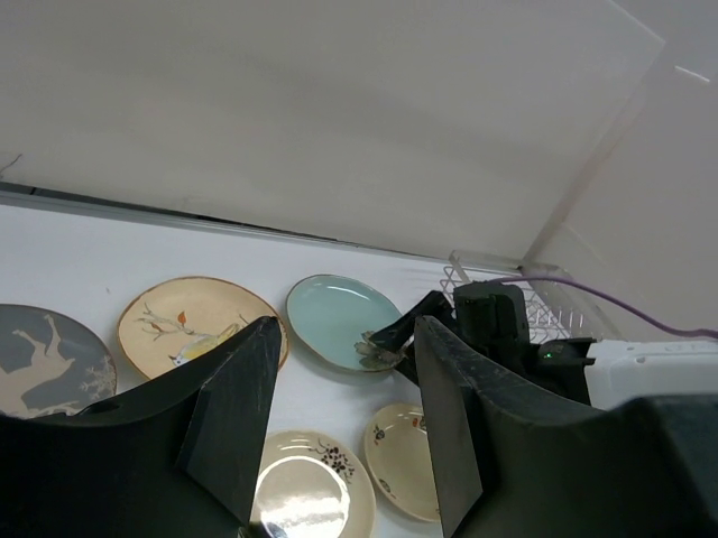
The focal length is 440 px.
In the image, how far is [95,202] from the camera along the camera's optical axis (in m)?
0.678

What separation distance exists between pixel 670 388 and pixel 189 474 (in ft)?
1.392

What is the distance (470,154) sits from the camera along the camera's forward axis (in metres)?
0.844

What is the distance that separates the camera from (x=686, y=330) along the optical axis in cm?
79.9

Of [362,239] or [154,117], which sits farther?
[362,239]

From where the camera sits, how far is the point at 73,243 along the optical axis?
58.8 centimetres

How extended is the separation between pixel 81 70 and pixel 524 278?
2.540ft

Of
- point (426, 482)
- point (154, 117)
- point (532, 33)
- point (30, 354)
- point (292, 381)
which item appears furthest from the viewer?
point (532, 33)

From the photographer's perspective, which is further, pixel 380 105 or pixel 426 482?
pixel 380 105

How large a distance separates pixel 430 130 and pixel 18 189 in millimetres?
653

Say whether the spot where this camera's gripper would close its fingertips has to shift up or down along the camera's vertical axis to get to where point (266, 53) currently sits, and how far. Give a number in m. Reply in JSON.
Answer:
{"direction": "up", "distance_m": 0.330}

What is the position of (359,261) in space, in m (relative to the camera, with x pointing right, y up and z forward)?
(-0.005, 0.026, 0.839)

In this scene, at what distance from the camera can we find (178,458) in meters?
0.070

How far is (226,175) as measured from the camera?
0.719m

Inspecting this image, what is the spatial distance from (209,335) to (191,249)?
0.599 ft

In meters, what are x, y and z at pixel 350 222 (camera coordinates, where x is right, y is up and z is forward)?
(-0.023, 0.104, 0.862)

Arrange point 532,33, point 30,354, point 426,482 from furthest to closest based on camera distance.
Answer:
1. point 532,33
2. point 426,482
3. point 30,354

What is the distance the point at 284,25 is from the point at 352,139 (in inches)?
8.15

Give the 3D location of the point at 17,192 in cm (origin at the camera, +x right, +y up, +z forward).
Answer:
(-50.0, 12.1, 62.9)

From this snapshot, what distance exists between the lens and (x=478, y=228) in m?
0.986

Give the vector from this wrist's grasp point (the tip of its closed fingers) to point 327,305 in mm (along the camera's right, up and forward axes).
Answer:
(-50, -32, 551)

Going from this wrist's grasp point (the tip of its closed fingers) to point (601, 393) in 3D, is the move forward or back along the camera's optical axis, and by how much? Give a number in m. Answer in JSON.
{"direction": "forward", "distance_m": 0.250}

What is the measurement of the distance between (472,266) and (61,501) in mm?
1032

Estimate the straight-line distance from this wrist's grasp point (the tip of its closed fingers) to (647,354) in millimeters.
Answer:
360

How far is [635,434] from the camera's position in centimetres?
3.6

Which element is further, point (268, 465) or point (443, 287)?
point (443, 287)

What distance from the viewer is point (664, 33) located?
80.1 cm
